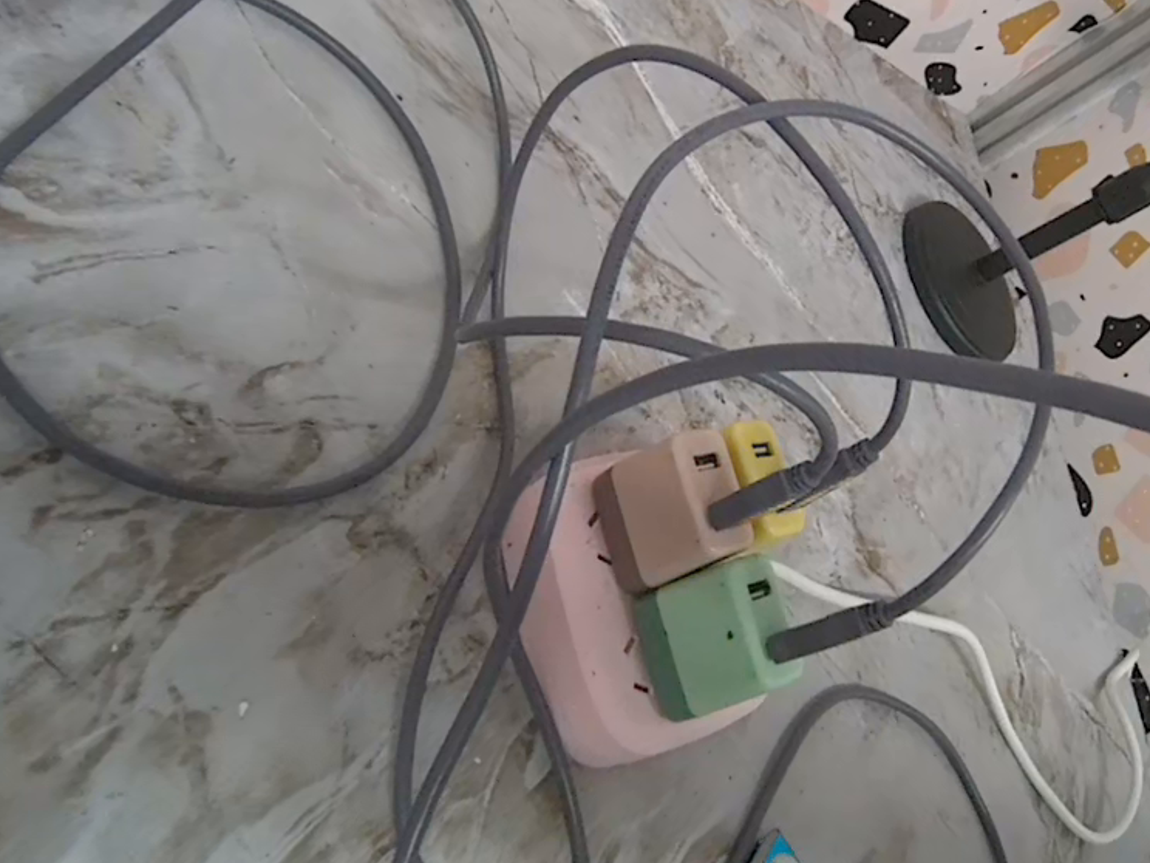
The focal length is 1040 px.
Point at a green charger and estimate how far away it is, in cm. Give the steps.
Pixel: (711, 620)
Opposite edges: (645, 663), (787, 612)
Size in the image = sqrt((787 - 645)^2 + (663 - 612)^2) = 151 px
Actual size: about 5.0 cm
Depth = focal length * actual size / size in the image = 1040 * 5.0 / 151 = 34.4 cm
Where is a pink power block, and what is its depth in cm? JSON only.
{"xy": [578, 633], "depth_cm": 33.7}
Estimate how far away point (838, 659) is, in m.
0.476
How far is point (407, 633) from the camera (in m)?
0.326
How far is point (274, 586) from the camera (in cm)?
30.1
